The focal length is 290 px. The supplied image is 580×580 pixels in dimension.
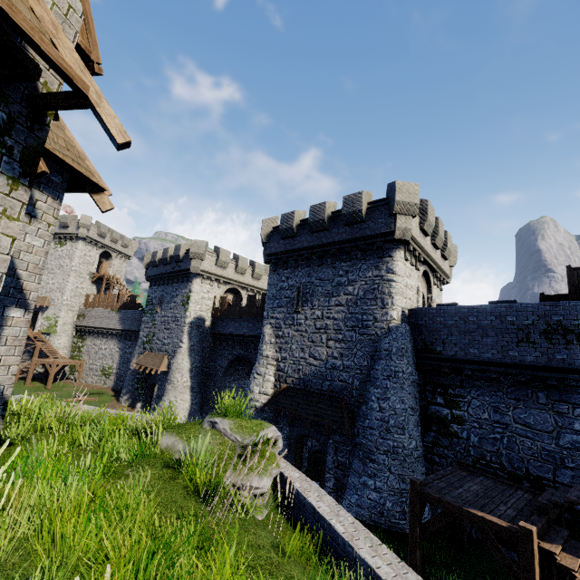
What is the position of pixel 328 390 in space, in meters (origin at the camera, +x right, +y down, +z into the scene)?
(2.21, 5.74, 16.62)

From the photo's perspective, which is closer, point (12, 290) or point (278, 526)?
point (278, 526)

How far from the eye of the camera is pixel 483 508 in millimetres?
8695

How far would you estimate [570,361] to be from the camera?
11.0 m

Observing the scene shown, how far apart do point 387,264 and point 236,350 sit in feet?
55.4

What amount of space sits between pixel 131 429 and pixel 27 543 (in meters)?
4.06

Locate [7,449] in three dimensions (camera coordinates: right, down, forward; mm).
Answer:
(-5768, 3268, 5926)

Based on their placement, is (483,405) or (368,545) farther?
(483,405)

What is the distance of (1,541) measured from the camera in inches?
138

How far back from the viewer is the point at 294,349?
18.8 meters

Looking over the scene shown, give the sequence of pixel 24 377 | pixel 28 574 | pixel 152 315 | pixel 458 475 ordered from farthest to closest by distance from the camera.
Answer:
pixel 24 377 → pixel 152 315 → pixel 458 475 → pixel 28 574

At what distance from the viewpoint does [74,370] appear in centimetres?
4053

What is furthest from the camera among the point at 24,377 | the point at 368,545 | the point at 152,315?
the point at 24,377

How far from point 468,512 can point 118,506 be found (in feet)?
31.0

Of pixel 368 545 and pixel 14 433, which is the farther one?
pixel 14 433

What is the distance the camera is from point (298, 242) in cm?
1995

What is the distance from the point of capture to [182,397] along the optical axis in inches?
1032

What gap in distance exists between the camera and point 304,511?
540cm

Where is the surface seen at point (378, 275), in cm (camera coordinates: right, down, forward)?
(494, -78, 1620)

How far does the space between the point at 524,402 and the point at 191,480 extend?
13.5m

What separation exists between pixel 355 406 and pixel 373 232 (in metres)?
9.58

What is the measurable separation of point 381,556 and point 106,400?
36.2 meters

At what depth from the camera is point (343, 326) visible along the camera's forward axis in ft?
55.4
